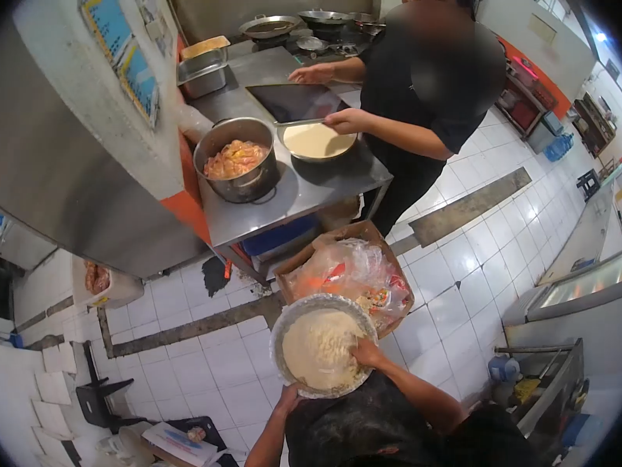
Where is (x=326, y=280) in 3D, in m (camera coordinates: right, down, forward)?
(0.057, 0.170, 0.858)

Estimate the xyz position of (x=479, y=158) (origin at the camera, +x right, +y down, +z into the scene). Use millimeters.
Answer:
(1791, -789, 1957)

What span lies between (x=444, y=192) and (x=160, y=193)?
1.965m

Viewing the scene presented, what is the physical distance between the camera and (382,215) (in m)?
1.083

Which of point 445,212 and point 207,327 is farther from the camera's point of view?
point 445,212

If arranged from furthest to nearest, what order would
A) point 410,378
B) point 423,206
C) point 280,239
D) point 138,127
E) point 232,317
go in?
point 423,206 > point 232,317 > point 280,239 > point 410,378 > point 138,127

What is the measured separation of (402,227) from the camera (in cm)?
167.2

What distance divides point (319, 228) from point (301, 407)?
92.0 cm

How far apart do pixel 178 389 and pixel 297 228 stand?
141.9cm

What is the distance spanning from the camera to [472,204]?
5.916ft

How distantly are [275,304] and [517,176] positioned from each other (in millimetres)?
2955

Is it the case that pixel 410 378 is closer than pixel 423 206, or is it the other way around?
pixel 410 378

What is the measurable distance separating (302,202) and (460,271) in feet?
4.875

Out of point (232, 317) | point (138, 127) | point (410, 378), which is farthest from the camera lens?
point (232, 317)

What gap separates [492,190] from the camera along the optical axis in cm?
186.5

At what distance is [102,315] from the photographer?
4.590 ft

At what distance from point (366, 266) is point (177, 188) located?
686 mm

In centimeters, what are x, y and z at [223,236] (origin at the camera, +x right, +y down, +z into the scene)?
(-28.5, 0.9, 74.5)

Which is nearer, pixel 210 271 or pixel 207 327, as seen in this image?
pixel 207 327

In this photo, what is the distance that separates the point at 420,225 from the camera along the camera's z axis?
1726mm

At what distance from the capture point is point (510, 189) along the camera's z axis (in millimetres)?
1853

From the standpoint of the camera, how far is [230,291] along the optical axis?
1.521 metres

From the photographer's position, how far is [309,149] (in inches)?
33.51
